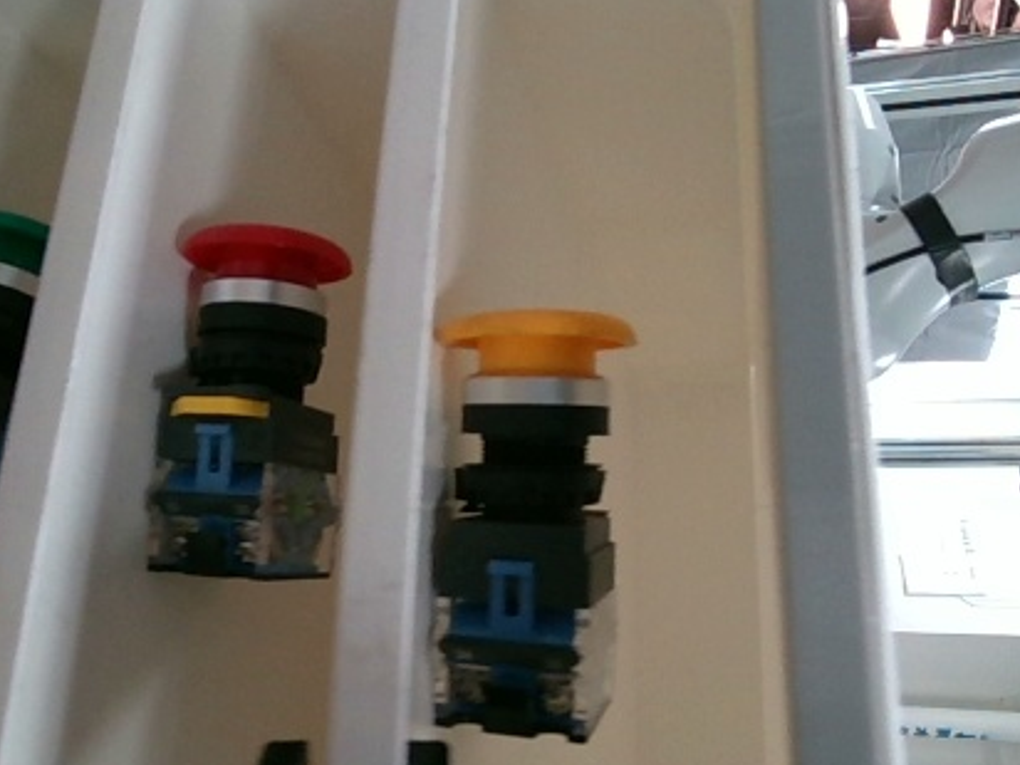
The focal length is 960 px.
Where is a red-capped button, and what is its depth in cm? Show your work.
Pixel: (233, 251)
Endpoints: (181, 244), (349, 261)
Span in pixels = sqrt((349 - 181)**2 + (261 - 244)**2) = 169 px
True span ~ 3.6 cm
Depth = focal length * true span / span in pixels = 960 * 3.6 / 169 = 20.4 cm
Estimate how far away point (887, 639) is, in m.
0.12
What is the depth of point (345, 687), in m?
0.14
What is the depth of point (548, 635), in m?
0.17
